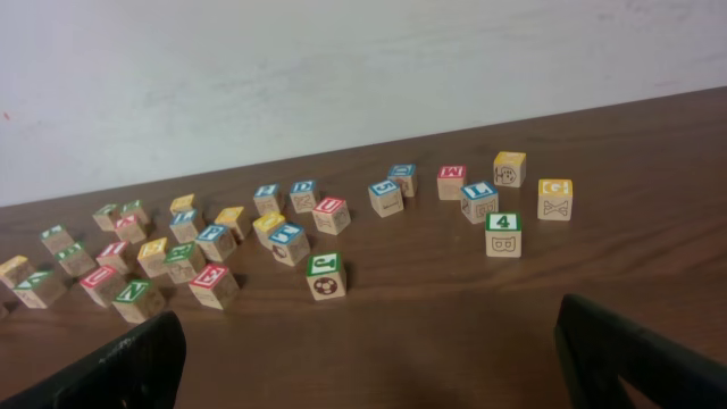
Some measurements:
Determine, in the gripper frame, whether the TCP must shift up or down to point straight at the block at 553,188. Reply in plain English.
In the gripper's frame, pointing straight at the block at 553,188 requires the gripper to move down.
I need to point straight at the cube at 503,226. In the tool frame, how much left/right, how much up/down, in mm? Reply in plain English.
In gripper coordinates, pointing the fingers straight at the cube at 503,226 calls for a shift of 127 millimetres right and 85 millimetres down.
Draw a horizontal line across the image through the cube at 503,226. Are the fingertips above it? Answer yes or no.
No.
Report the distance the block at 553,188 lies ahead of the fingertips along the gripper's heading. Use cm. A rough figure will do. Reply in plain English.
Counting only the direction the gripper points, the block at 553,188 is ahead of the jaw tips by 27 centimetres.
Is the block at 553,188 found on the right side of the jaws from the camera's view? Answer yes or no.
Yes
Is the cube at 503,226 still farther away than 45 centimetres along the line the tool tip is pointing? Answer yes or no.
No
